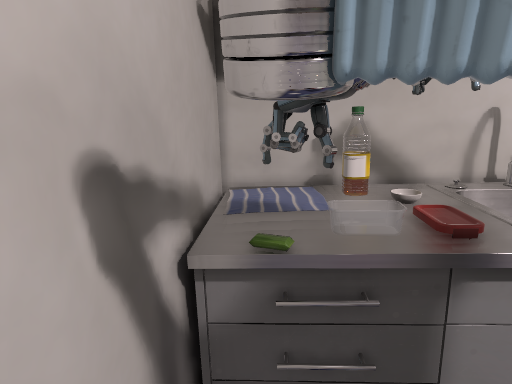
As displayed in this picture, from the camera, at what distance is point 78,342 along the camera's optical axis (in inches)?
13.35

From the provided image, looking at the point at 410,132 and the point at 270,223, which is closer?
the point at 270,223

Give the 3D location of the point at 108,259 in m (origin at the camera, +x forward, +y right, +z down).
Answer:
(0.402, -0.179, 0.082)

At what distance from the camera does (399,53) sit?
0.614ft

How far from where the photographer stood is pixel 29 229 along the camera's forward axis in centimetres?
27.5

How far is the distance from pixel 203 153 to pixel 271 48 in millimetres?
766

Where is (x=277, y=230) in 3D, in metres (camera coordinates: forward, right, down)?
(0.761, 0.049, 0.088)

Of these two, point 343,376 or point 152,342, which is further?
point 343,376

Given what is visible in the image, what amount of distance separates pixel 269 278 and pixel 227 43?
55.1cm

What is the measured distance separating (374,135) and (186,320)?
2.875 ft

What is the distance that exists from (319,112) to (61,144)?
37.3cm

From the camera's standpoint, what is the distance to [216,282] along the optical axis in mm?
696

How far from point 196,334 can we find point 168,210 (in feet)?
1.239

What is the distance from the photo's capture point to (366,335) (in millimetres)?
704

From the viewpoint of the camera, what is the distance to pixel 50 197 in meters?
0.301

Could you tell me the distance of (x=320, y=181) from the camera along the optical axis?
123.0cm

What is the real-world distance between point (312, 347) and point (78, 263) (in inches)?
21.74

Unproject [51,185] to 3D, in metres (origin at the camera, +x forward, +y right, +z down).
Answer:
(0.302, -0.187, -0.006)

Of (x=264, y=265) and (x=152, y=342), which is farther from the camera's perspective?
(x=264, y=265)

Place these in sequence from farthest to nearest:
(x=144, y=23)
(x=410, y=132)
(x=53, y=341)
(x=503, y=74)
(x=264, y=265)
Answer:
1. (x=410, y=132)
2. (x=264, y=265)
3. (x=144, y=23)
4. (x=53, y=341)
5. (x=503, y=74)

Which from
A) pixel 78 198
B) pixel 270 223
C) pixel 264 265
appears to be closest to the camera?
pixel 78 198

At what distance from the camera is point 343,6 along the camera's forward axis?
0.183m

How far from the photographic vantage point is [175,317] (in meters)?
0.660
